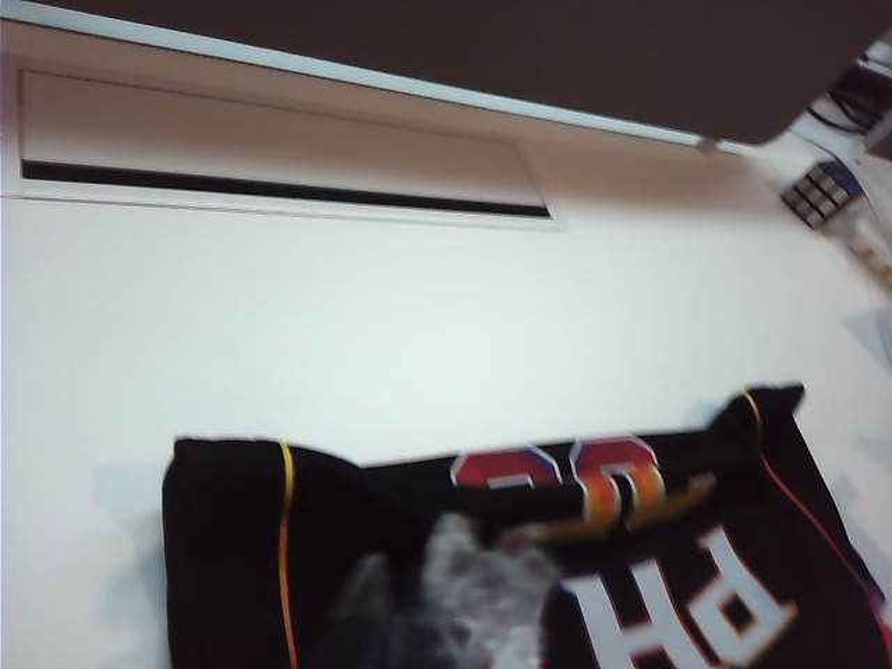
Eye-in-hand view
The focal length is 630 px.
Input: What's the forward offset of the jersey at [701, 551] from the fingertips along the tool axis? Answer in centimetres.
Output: The fingertips would draw even with the jersey at [701, 551] after a forward move of 21.3 cm.
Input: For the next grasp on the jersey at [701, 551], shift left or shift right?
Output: The lateral correction needed for the jersey at [701, 551] is to the right.
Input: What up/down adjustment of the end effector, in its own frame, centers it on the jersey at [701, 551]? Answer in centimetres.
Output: In the tool frame, the vertical correction needed to align with the jersey at [701, 551] is 22.4 cm down.
